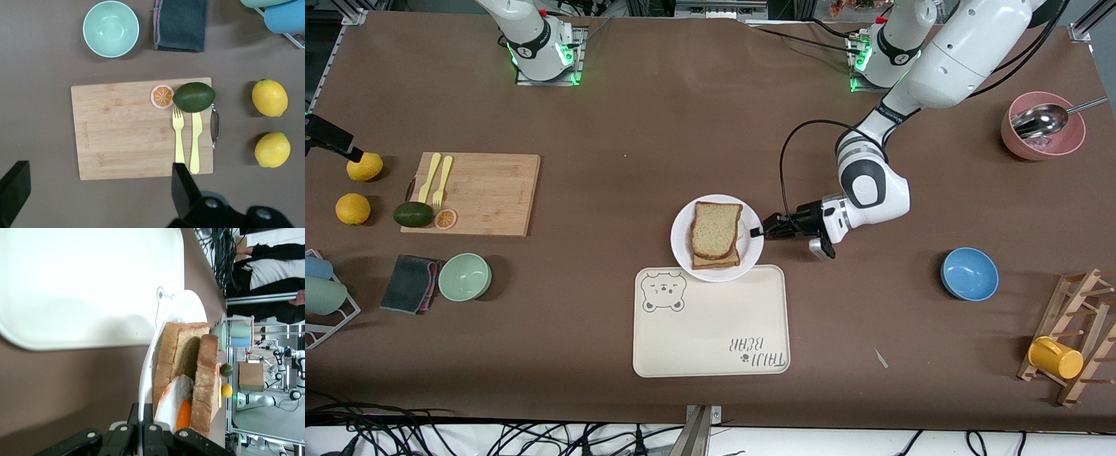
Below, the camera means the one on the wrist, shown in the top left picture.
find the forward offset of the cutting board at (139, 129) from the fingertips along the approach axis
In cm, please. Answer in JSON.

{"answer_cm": 40.4}

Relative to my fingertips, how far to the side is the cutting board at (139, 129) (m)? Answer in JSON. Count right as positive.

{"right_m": 0.064}

